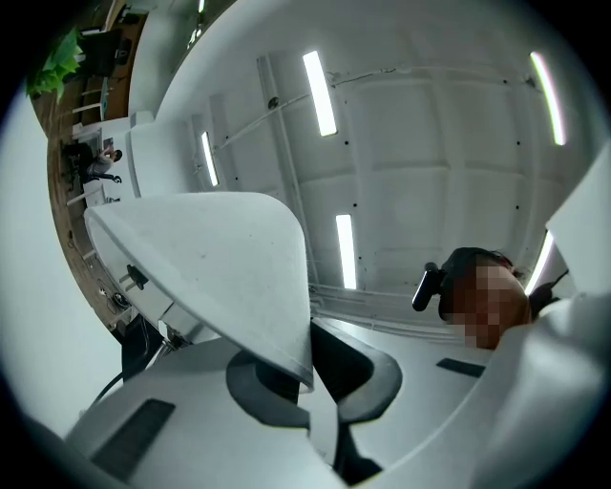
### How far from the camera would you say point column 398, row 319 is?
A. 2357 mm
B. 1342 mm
A.

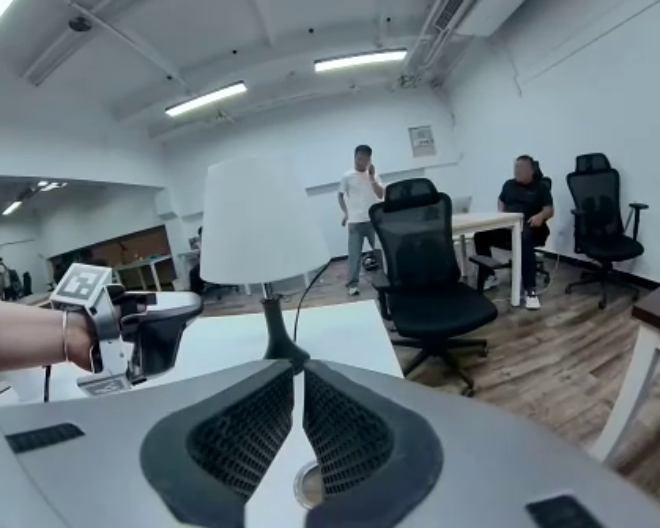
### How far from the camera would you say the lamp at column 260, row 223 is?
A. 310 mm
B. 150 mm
A.

